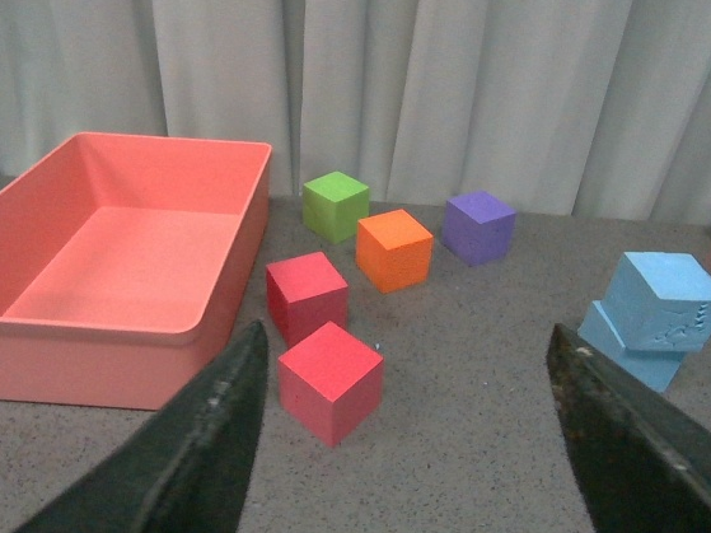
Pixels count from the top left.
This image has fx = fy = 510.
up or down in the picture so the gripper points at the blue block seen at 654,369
Head down to aim at the blue block seen at 654,369.
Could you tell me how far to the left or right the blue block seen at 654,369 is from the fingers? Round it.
Should be 25 centimetres right.
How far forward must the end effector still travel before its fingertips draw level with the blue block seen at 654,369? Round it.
25 centimetres or so.
